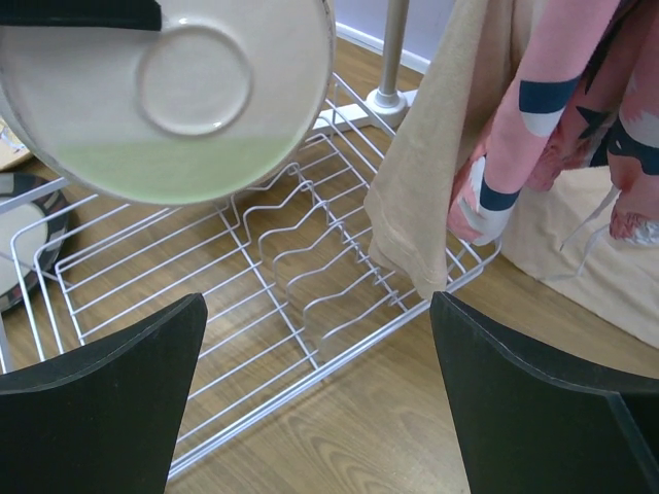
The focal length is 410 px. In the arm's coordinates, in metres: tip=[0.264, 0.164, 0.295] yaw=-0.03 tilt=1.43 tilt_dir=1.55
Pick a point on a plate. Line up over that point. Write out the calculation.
Plate: pixel (183, 113)
Where the gripper would land: (336, 424)
Error right in the image ≈ -0.089 m
Error up in the image ≈ 0.148 m
Image right, in the arm's axes = (cos(yaw), sin(yaw)) = (cos(-0.03), sin(-0.03)) = (1.000, -0.030)
Image up, in the arm's axes = (-sin(yaw), cos(yaw)) = (0.030, 1.000)
Move = error right * image right + error up * image up = -0.089 * (1.000, -0.030) + 0.148 * (0.030, 1.000) = (-0.085, 0.151) m
Goal = tip + move = (0.264, 0.164) + (-0.085, 0.151) = (0.179, 0.315) m
Distance to move = sqrt((-0.085)^2 + 0.151^2) = 0.173 m
Lined up to begin with (within 0.02 m)? 0.173 >= 0.02, so no
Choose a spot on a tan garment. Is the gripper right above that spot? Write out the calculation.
Tan garment: pixel (470, 74)
Where the gripper would land: (336, 424)
Error right in the image ≈ 0.067 m
Error up in the image ≈ 0.095 m
Image right, in the arm's axes = (cos(yaw), sin(yaw)) = (cos(-0.03), sin(-0.03)) = (1.000, -0.030)
Image up, in the arm's axes = (-sin(yaw), cos(yaw)) = (0.030, 1.000)
Move = error right * image right + error up * image up = 0.067 * (1.000, -0.030) + 0.095 * (0.030, 1.000) = (0.070, 0.093) m
Goal = tip + move = (0.264, 0.164) + (0.070, 0.093) = (0.334, 0.257) m
Distance to move = sqrt(0.070^2 + 0.093^2) = 0.116 m
Lined up (within 0.02 m)? 0.116 >= 0.02, so no
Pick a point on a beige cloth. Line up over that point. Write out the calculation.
Beige cloth: pixel (616, 285)
Where the gripper would land: (336, 424)
Error right in the image ≈ 0.309 m
Error up in the image ≈ 0.136 m
Image right, in the arm's axes = (cos(yaw), sin(yaw)) = (cos(-0.03), sin(-0.03)) = (1.000, -0.030)
Image up, in the arm's axes = (-sin(yaw), cos(yaw)) = (0.030, 1.000)
Move = error right * image right + error up * image up = 0.309 * (1.000, -0.030) + 0.136 * (0.030, 1.000) = (0.313, 0.127) m
Goal = tip + move = (0.264, 0.164) + (0.313, 0.127) = (0.577, 0.291) m
Distance to move = sqrt(0.313^2 + 0.127^2) = 0.338 m
Lined up to begin with (within 0.02 m)? 0.338 >= 0.02, so no
